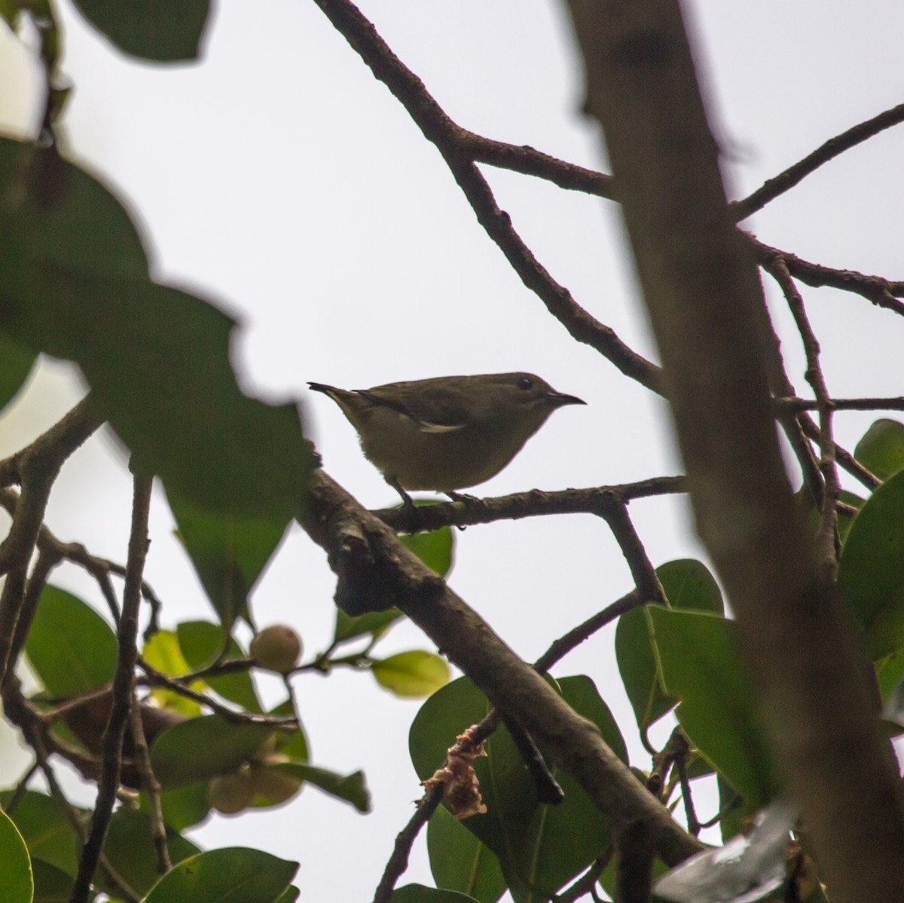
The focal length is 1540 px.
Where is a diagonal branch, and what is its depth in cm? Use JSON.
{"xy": [476, 655], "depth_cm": 41.3}
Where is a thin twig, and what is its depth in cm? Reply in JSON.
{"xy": [826, 433], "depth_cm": 49.1}
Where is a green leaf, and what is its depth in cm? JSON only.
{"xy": [714, 698], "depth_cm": 41.1}
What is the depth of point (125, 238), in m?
0.311
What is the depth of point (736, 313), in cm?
27.8
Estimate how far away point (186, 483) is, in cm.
29.8
